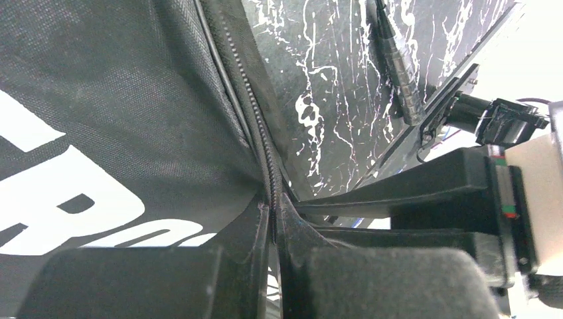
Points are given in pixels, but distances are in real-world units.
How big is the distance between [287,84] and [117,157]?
13.8 cm

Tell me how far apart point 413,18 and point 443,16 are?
3.24 inches

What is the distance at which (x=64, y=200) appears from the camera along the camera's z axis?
0.16 meters

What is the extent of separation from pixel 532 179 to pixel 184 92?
0.18m

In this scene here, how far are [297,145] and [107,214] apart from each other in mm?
171

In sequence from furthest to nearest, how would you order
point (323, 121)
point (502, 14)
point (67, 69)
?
point (502, 14) > point (323, 121) > point (67, 69)

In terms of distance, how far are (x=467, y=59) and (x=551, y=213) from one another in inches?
19.27

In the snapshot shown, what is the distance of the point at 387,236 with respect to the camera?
0.16 meters

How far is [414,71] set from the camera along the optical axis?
38.7 centimetres

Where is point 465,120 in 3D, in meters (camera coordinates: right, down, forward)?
(0.343, -0.076, 0.516)

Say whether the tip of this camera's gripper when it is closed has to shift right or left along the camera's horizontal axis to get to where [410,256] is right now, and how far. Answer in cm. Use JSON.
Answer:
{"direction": "right", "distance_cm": 1.8}

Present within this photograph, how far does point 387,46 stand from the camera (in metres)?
0.29

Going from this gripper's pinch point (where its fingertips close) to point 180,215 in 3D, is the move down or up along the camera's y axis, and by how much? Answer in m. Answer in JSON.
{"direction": "down", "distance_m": 0.022}

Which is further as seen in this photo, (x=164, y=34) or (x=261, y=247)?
(x=164, y=34)

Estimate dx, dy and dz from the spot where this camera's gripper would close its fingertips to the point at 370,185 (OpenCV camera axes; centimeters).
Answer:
(6.2, -0.3, 3.1)

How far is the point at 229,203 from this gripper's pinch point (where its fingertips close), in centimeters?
9.3

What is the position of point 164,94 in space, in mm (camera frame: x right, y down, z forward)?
(-65, -40, 167)

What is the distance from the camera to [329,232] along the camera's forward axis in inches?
7.12

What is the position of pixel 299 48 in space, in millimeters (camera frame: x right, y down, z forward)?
(19, -91, 230)

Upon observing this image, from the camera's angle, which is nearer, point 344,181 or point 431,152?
point 344,181

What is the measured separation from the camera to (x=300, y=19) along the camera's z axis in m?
0.22

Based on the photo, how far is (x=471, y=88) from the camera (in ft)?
1.91

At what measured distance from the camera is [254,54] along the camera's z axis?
0.20 metres

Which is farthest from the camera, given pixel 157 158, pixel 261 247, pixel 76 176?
pixel 157 158

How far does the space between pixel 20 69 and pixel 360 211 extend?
0.19 meters

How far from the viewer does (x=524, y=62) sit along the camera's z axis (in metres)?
0.67

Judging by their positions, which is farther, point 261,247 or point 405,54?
point 405,54
